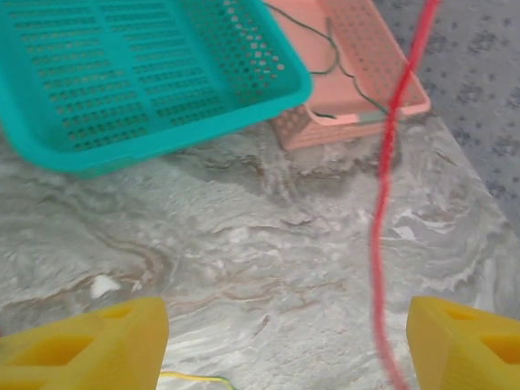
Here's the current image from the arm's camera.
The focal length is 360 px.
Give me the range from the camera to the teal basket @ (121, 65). It's about 15.4 in away.
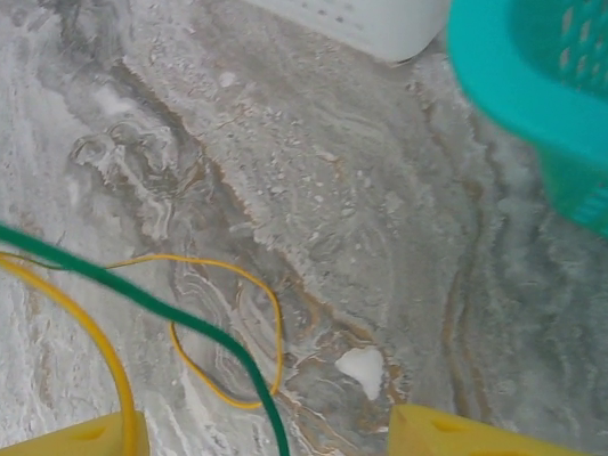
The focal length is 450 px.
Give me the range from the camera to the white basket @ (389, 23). It's about 7.0 in away.
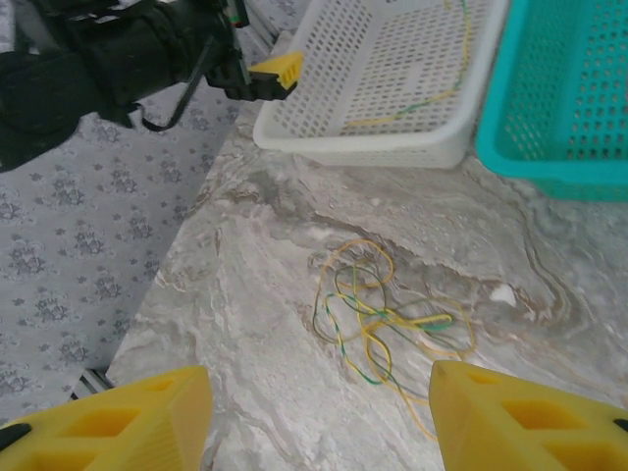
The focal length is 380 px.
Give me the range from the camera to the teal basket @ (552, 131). It's about 14.3 in away.
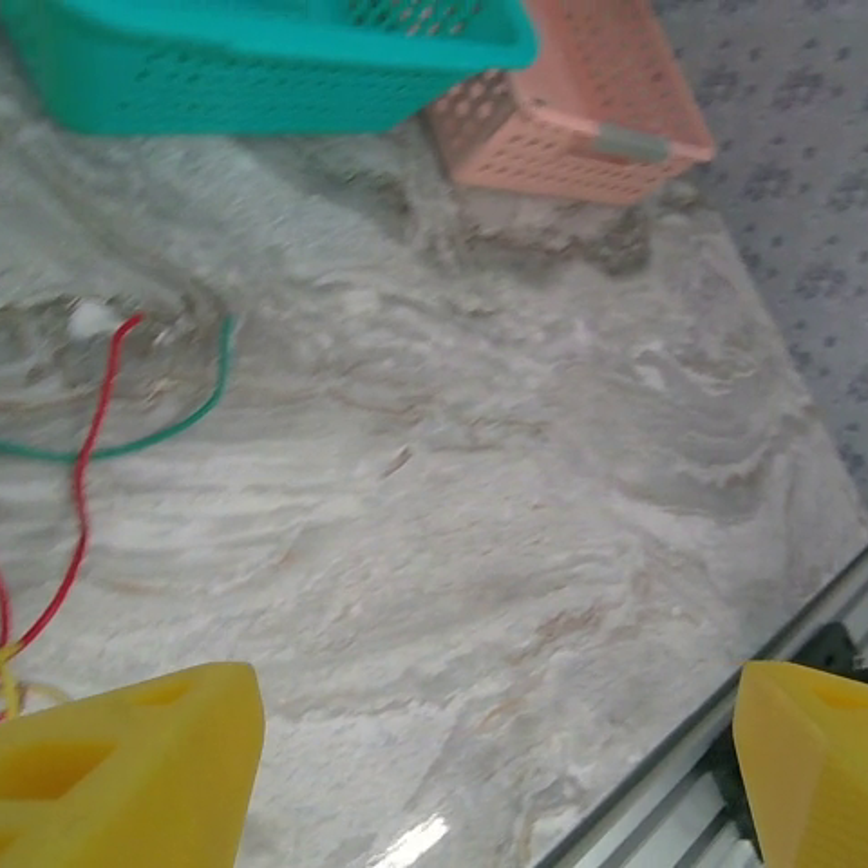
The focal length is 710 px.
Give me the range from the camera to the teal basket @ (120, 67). It's about 10.8 in away.
